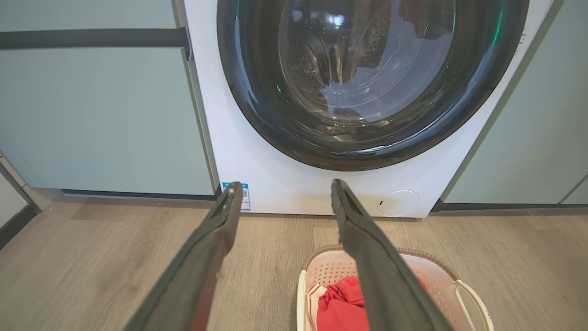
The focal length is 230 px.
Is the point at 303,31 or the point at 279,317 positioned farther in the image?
the point at 279,317

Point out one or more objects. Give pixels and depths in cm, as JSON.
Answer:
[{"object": "basket", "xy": [330, 271], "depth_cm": 48.1}]

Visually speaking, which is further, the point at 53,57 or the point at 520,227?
the point at 520,227

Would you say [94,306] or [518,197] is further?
[518,197]

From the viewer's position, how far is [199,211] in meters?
0.70

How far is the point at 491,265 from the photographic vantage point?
0.60 metres

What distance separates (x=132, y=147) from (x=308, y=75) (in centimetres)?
44.5

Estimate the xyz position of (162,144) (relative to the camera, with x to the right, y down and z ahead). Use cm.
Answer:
(-30.6, -3.2, 52.6)

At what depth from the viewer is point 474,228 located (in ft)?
2.28

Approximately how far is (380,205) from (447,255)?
230mm

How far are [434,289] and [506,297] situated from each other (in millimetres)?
278

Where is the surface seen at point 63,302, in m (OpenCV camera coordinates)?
(-0.523, 0.329, 0.477)

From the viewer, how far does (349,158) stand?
49.1 centimetres

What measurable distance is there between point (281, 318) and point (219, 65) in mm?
525

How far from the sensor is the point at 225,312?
482 mm

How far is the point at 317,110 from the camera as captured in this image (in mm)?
471

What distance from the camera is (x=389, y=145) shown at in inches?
18.50

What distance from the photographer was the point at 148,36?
0.38 m
